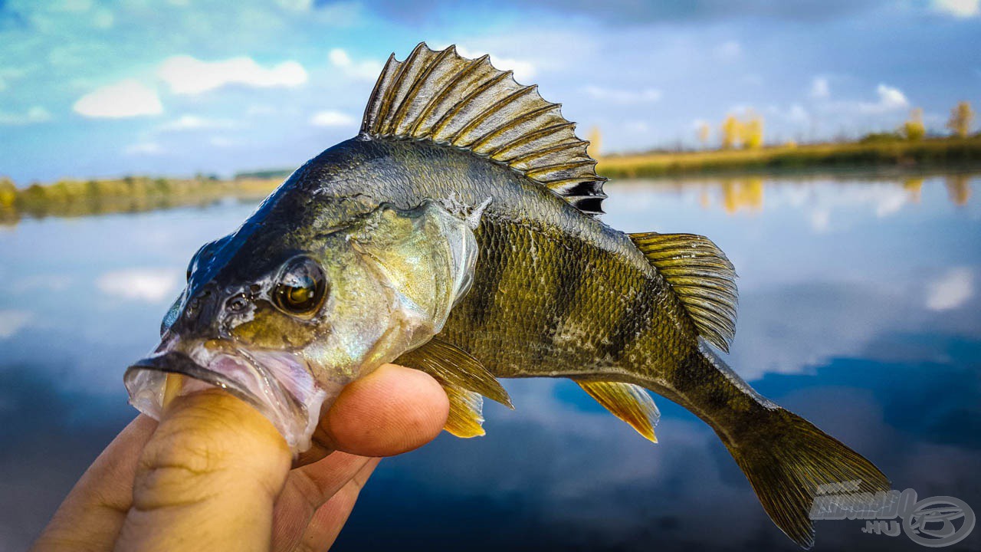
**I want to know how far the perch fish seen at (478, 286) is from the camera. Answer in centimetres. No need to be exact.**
around 13 centimetres

